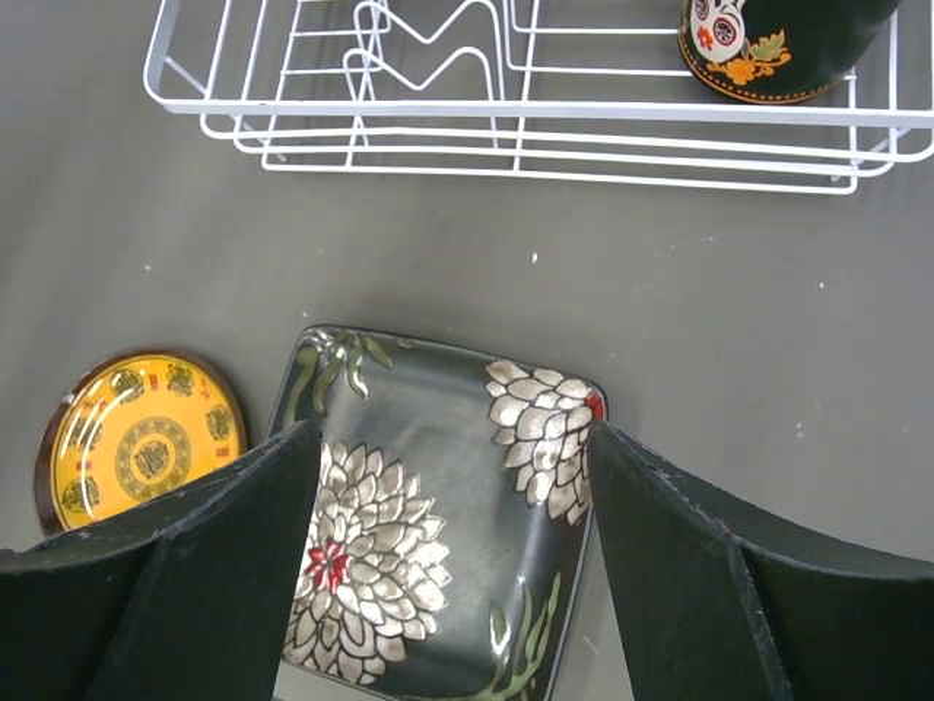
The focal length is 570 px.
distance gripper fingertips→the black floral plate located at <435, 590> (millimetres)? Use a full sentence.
Measured at the fingertips, my distance to the black floral plate located at <435, 590> is 210 millimetres.

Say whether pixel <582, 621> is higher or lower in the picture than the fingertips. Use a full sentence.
Pixel <582, 621> is lower in the picture.

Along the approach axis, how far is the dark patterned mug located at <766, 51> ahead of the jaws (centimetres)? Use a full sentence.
Counting only the direction the gripper points, the dark patterned mug located at <766, 51> is ahead of the jaw tips by 21.3 centimetres.

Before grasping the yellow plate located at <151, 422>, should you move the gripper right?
no

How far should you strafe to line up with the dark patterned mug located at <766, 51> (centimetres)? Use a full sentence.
I need to move sideways to line up with the dark patterned mug located at <766, 51>, and the move is 15.3 centimetres right.

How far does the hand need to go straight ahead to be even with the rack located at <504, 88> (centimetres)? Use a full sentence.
The forward distance from the fingertips along the tool axis to the rack located at <504, 88> is 30.9 centimetres.

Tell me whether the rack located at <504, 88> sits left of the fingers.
no

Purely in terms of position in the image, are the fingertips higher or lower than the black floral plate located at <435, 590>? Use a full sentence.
In the image, the fingertips appear higher than the black floral plate located at <435, 590>.

